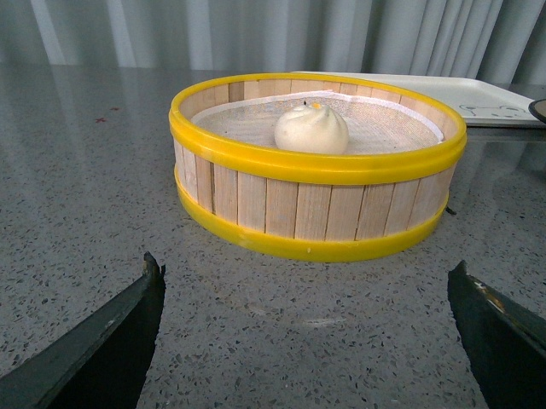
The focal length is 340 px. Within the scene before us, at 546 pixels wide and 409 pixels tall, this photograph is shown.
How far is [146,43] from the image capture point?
68.1 centimetres

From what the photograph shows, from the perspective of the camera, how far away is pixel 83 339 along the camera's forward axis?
69 millimetres

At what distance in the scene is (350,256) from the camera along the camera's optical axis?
199 mm

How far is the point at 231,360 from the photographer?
0.145 m

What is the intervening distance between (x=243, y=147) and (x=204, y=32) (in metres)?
0.603

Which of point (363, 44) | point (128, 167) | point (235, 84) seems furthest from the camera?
point (363, 44)

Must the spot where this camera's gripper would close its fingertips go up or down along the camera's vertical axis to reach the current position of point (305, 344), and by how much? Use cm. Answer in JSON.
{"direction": "down", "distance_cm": 4.0}

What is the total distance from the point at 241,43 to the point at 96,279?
0.664 meters

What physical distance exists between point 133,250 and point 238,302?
76mm

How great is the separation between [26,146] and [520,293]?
0.419 meters

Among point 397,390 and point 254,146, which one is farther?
point 254,146

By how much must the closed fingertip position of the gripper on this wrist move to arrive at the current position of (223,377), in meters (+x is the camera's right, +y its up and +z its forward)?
(-0.029, -0.048, 0.037)

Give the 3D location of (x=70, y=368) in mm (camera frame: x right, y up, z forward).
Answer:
(-37, -29, 62)

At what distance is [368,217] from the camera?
189 mm

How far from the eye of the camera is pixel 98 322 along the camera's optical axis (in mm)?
74

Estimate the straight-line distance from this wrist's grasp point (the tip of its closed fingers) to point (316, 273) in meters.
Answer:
0.096

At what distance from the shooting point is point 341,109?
354 mm

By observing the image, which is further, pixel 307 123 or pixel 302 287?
pixel 307 123

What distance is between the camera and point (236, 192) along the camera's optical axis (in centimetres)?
19.3

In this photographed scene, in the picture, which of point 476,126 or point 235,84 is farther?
point 476,126

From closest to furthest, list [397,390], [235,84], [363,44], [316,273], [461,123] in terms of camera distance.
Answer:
[397,390] < [316,273] < [461,123] < [235,84] < [363,44]

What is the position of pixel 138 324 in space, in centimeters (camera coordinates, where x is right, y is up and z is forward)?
(-3.3, -2.8, 8.2)

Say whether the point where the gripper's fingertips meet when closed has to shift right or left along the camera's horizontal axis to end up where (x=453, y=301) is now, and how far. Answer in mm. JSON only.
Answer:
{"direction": "right", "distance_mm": 43}

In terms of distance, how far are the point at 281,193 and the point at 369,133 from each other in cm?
17.2

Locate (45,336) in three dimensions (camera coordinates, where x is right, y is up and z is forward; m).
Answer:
(-0.101, -0.057, 0.150)

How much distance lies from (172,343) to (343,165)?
11.6cm

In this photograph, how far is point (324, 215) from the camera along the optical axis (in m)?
0.185
